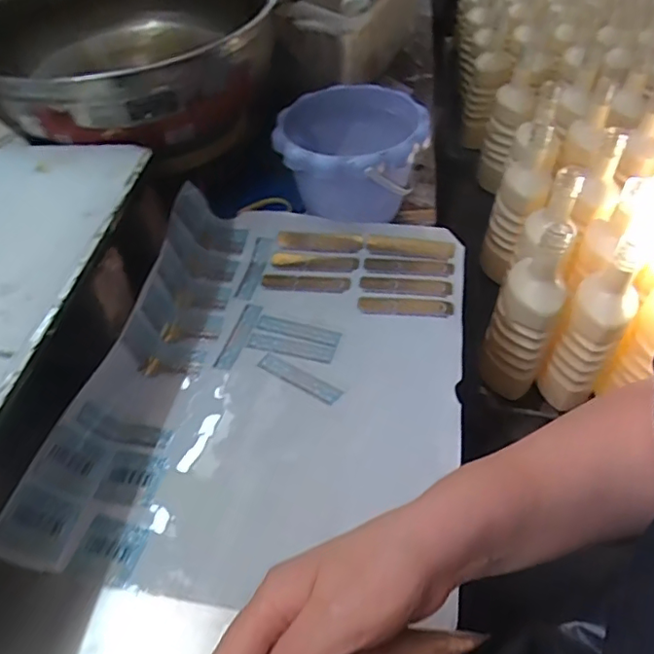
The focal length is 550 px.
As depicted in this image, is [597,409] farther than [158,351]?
No

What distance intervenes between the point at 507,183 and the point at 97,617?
0.712 meters

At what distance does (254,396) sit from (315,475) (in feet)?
0.280

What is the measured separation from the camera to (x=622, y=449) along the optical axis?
318 mm

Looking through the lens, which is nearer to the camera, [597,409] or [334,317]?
[597,409]

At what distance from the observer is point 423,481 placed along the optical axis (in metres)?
0.444

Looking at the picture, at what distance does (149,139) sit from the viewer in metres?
0.521

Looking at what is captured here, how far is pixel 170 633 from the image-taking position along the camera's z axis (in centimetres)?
36.4

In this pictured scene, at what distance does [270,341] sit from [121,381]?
137 millimetres

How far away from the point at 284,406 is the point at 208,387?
7.2 centimetres

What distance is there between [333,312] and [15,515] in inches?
12.08

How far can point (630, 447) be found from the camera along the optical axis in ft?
1.040

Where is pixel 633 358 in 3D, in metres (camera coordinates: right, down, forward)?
(0.373, 0.039, 0.671)

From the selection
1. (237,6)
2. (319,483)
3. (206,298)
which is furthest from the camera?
(237,6)

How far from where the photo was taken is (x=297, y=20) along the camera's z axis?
652 millimetres

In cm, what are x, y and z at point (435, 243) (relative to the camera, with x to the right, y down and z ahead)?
(11.3, -8.7, 57.5)

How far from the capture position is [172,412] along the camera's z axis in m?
0.476

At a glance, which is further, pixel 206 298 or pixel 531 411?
pixel 531 411

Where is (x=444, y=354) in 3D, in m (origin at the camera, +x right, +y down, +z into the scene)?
(0.107, 0.025, 0.501)

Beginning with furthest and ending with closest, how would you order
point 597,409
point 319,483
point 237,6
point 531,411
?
point 531,411
point 237,6
point 319,483
point 597,409

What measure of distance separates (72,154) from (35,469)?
0.899 ft

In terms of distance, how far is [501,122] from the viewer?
37.95 inches

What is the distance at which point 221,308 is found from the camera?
1.817 feet
